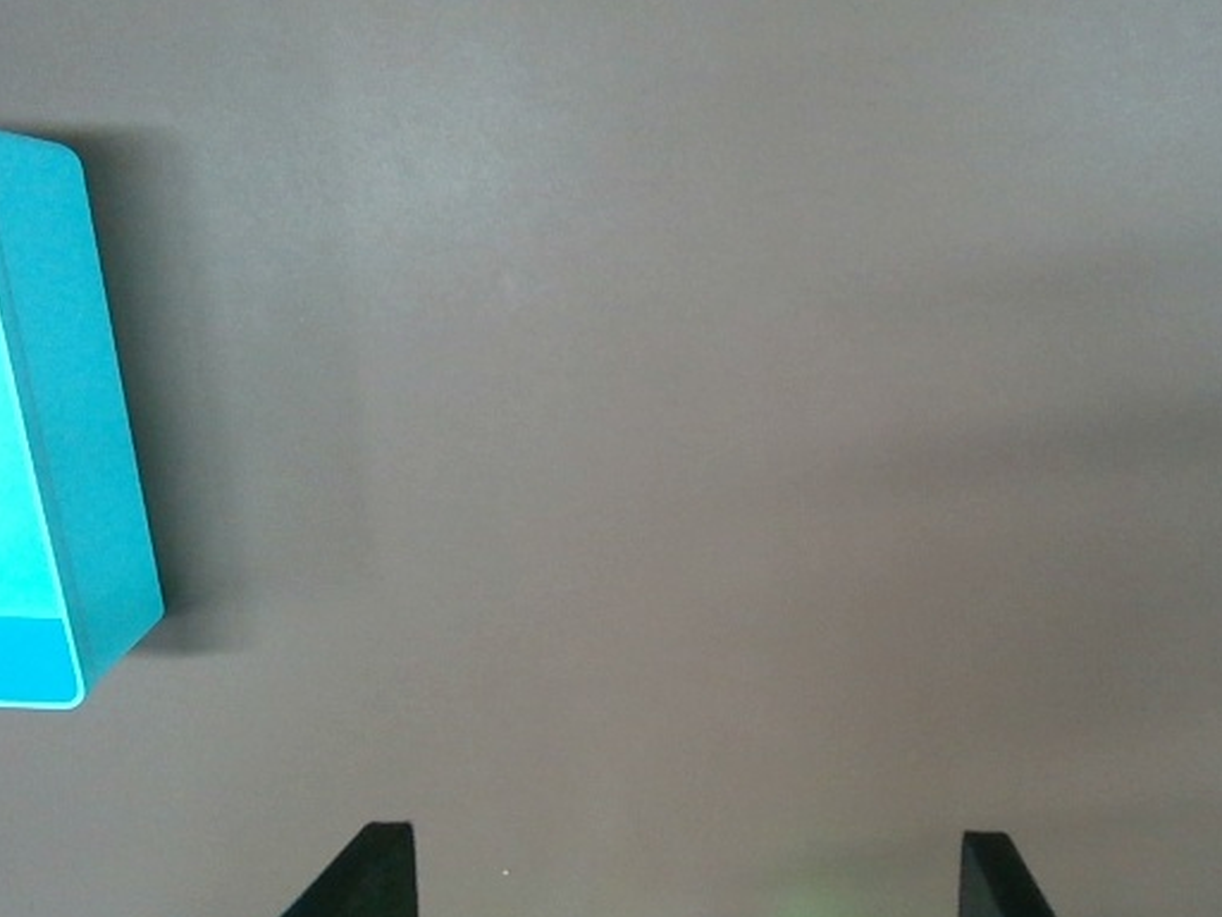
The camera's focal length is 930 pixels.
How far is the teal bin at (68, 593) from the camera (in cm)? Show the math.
Actual span ≈ 32.2 cm
Opposite edges: (69, 151), (69, 708)
Apparent span = 708 - 151 = 557 px
Depth = focal length · actual span / apparent span = 930 · 32.2 / 557 = 53.8 cm
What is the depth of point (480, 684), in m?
0.649
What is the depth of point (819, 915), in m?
0.719
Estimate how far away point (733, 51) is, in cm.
52.1
